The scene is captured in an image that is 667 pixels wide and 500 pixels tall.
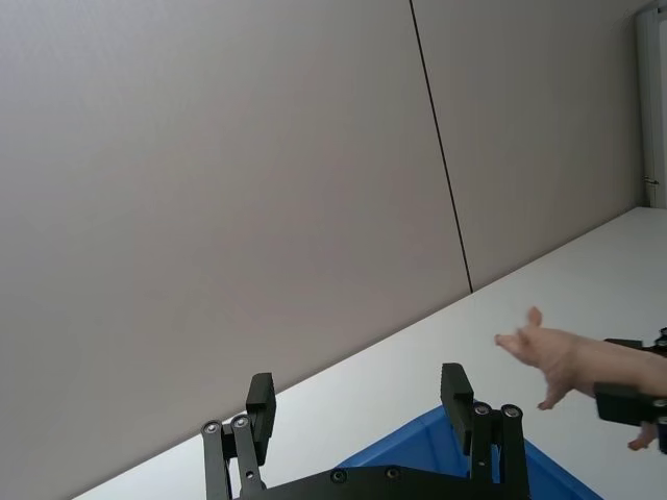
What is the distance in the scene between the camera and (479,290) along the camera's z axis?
676 mm

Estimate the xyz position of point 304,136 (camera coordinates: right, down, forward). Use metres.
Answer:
(-0.040, -0.139, 0.533)

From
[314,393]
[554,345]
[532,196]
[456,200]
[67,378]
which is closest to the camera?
[554,345]

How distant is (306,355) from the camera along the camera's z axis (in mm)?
586

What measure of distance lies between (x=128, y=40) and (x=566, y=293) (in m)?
0.656

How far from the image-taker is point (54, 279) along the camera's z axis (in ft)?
1.457

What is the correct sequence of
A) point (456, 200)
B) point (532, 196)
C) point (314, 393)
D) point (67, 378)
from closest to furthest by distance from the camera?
point (67, 378)
point (314, 393)
point (456, 200)
point (532, 196)

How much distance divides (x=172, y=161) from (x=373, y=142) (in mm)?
265

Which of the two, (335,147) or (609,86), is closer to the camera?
(335,147)

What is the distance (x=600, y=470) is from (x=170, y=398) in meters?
0.466

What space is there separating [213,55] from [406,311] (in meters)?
0.447

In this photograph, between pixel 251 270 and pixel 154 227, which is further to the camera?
pixel 251 270

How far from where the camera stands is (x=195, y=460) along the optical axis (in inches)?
19.06

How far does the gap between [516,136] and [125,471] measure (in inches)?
29.19

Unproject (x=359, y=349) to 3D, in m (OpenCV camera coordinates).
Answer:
(0.036, 0.159, 0.619)

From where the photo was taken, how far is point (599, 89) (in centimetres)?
72.4

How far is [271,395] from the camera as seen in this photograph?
0.172 metres

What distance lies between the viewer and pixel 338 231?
1.883 ft

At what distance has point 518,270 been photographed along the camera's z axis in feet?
2.309

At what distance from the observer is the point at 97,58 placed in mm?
429

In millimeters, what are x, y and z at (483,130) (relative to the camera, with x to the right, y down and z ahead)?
(232, -178, 643)

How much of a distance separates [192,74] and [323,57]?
16.6cm

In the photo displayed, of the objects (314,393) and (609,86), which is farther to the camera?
(609,86)
